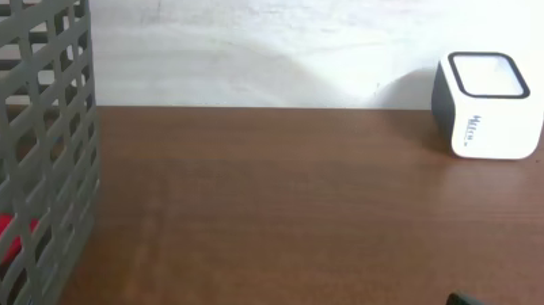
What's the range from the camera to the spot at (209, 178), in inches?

18.2 inches

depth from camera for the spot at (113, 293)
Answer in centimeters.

31.6 centimeters

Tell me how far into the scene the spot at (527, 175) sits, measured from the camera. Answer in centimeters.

49.1 centimeters

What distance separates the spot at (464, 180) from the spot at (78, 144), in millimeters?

382 millimeters

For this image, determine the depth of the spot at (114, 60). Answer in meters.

0.609 meters

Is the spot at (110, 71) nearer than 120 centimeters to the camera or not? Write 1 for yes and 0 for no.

1

